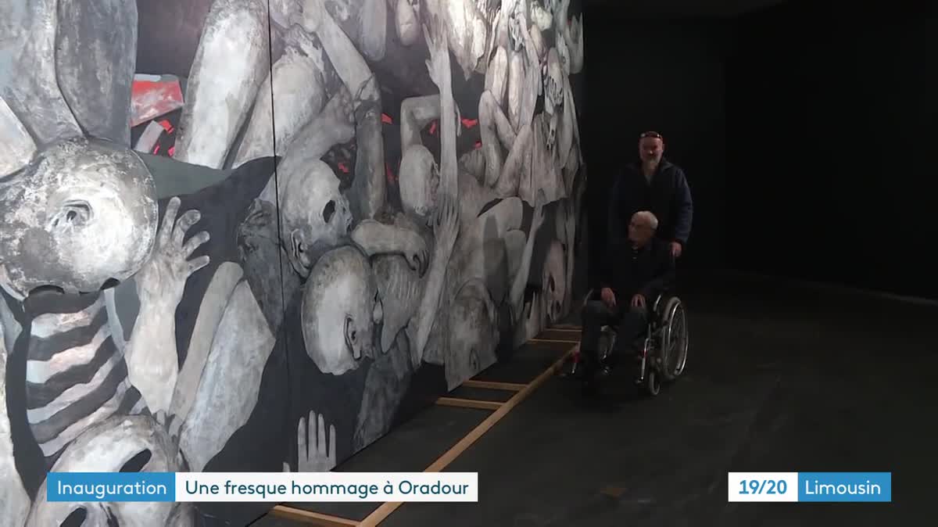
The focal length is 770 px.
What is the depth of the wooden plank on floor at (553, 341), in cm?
525.2
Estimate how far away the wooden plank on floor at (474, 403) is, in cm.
389.3
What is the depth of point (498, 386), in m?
4.219
